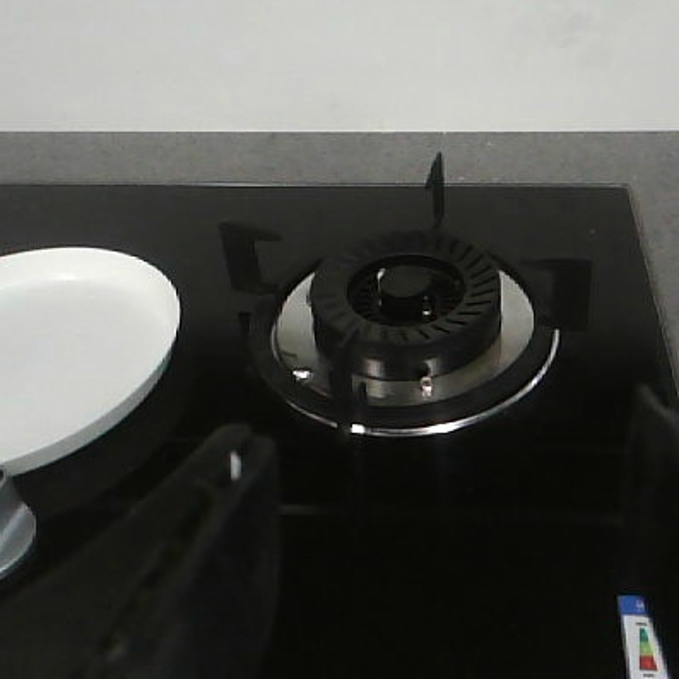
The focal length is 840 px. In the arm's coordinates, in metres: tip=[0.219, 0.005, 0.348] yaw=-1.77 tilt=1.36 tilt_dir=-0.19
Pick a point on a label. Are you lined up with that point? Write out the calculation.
Label: at (638, 637)
Spot straight below the gripper: below the picture
Error right in the picture ≈ 0.063 m
Error up in the picture ≈ 0.117 m
Picture right, in the arm's axes = (cos(yaw), sin(yaw)) = (cos(-1.77), sin(-1.77)) = (-0.198, -0.980)
Picture up, in the arm's axes = (-sin(yaw), cos(yaw)) = (0.980, -0.198)
Move = error right × picture right + error up × picture up = 0.063 × (-0.198, -0.980) + 0.117 × (0.980, -0.198) = (0.102, -0.085) m
Target = tip + move = (0.219, 0.005) + (0.102, -0.085) = (0.321, -0.080) m
Length of the move = √(0.102² + (-0.085)²) = 0.133 m
Lined up (within 0.02 m)? 0.133 ≥ 0.02, so no
